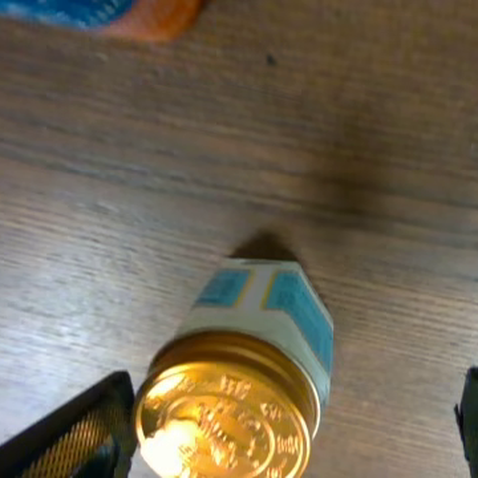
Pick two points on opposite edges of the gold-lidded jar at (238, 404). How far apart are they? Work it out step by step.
Real span ~ 3.9 cm
Edge pixels: (136, 404), (319, 404)
Apparent span = 319 - 136 = 183 px
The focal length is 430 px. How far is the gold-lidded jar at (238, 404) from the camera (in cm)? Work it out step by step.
Depth = focal length * real span / apparent span = 430 * 3.9 / 183 = 9.2 cm
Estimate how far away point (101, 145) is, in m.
0.125
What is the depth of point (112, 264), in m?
0.139
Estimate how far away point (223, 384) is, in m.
0.087
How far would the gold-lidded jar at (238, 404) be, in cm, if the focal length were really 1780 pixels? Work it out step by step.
Depth = focal length * real span / apparent span = 1780 * 3.9 / 183 = 37.9 cm
